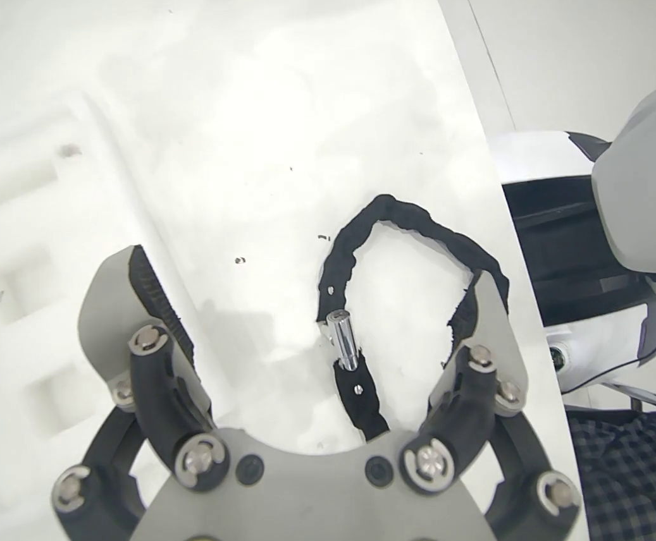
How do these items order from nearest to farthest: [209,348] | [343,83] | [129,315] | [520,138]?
1. [129,315]
2. [209,348]
3. [343,83]
4. [520,138]

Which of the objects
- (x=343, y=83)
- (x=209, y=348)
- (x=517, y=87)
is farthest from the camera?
(x=517, y=87)

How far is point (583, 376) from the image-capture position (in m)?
0.58

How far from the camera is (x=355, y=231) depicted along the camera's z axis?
279 millimetres

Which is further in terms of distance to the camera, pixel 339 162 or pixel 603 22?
pixel 603 22

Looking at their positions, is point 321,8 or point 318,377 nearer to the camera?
point 318,377

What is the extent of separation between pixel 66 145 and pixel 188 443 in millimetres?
302

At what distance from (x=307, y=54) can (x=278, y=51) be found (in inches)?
1.28

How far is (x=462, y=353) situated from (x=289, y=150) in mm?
272

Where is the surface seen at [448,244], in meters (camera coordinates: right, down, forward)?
(0.117, -0.025, 0.295)

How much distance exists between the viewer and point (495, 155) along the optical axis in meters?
0.66

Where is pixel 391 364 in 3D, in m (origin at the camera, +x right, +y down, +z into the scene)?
(0.058, 0.085, 0.278)

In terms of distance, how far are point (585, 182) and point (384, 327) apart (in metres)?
0.71

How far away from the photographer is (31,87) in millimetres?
272

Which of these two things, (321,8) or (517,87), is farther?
(517,87)

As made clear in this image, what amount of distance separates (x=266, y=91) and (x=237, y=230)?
0.525 ft

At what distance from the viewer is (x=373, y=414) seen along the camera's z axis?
0.25 m

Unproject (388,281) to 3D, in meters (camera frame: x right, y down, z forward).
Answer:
(0.058, 0.010, 0.293)

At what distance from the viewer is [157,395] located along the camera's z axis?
0.234 ft

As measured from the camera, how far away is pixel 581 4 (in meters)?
1.41

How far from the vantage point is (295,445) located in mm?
252

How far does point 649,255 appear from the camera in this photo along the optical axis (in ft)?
0.96

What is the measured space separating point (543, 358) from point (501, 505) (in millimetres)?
289
